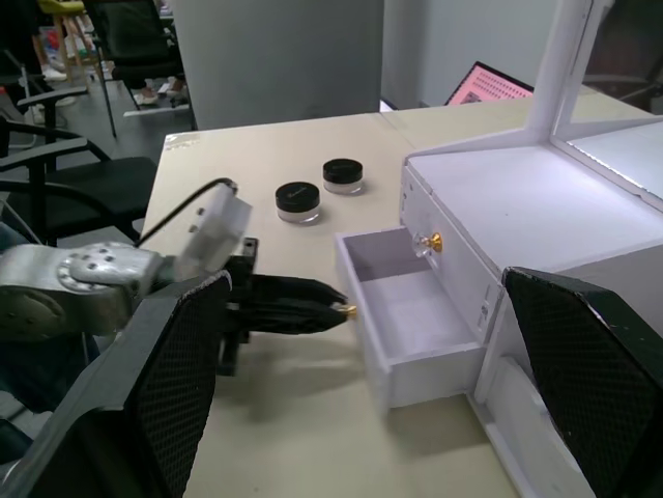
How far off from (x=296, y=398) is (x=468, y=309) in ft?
0.454

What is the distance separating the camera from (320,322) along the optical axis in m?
0.306

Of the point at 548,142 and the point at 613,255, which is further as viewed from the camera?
the point at 548,142

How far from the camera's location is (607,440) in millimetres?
68

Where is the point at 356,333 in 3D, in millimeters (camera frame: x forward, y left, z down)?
(332, -18, 71)

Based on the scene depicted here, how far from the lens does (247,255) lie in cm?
30.4

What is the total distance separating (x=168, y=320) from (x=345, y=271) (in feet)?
0.931

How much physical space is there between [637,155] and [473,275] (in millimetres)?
192

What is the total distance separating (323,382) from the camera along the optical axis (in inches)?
12.05

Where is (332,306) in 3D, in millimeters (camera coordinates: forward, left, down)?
(314, 2, 46)

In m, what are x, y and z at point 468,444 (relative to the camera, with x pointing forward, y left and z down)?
(0.267, -0.089, 0.131)

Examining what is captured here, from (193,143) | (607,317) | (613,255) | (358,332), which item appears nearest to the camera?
(607,317)

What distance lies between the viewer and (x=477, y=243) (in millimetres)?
245

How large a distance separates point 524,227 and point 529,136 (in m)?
0.143

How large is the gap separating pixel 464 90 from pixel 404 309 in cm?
110.0

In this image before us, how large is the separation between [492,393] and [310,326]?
0.134 meters

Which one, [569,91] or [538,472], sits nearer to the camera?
[538,472]

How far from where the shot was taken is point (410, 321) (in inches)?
13.15

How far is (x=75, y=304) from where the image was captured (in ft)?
0.874

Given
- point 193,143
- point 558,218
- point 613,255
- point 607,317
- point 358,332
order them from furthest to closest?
point 193,143 > point 358,332 > point 558,218 > point 613,255 > point 607,317

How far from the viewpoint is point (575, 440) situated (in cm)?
7.6

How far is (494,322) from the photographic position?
238 mm

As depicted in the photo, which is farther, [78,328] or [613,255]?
[78,328]
